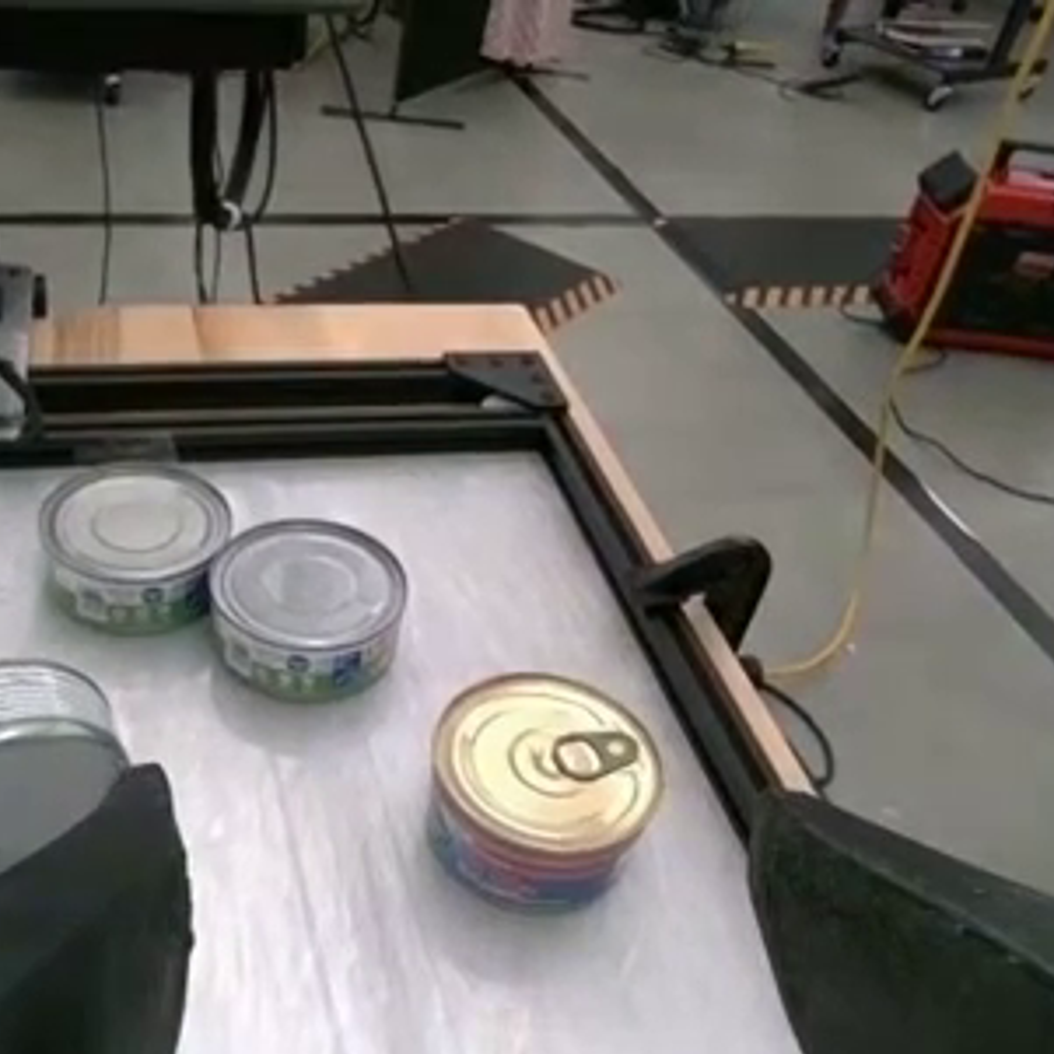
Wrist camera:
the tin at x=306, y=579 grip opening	7.9cm
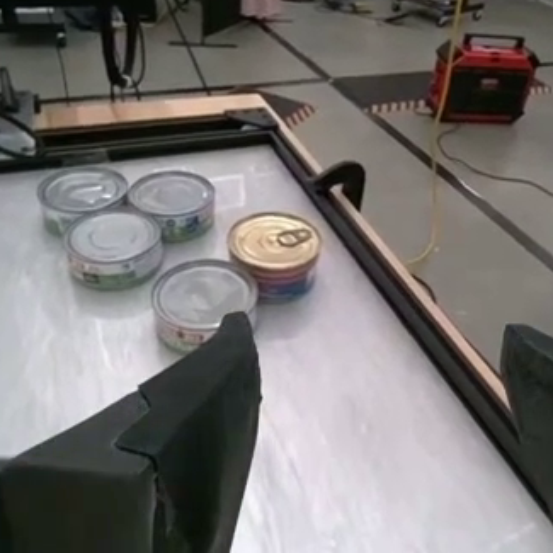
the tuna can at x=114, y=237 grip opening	7.9cm
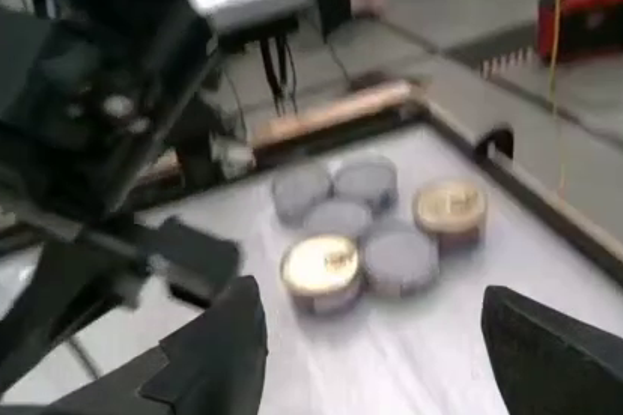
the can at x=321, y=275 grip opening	8.0cm
